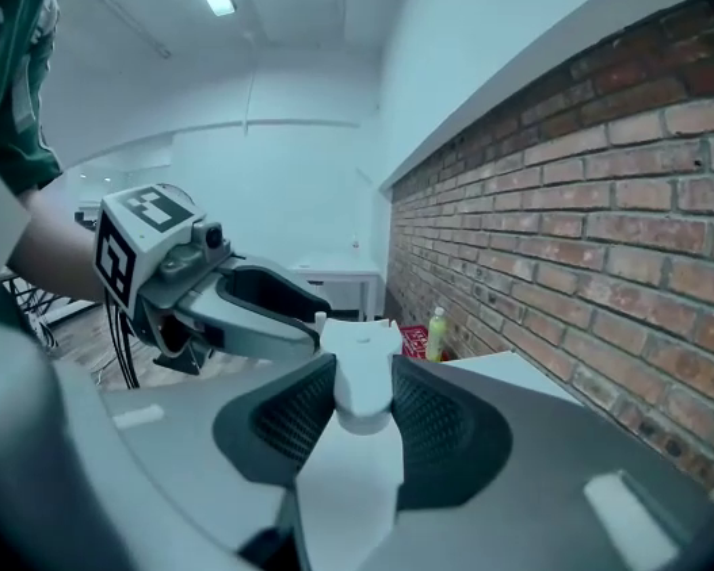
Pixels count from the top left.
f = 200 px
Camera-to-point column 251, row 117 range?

about 1607 mm

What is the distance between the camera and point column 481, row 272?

about 609 mm

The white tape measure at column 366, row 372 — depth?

about 118 mm

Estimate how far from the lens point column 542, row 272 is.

about 374 mm

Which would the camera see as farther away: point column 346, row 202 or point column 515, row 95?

point column 346, row 202

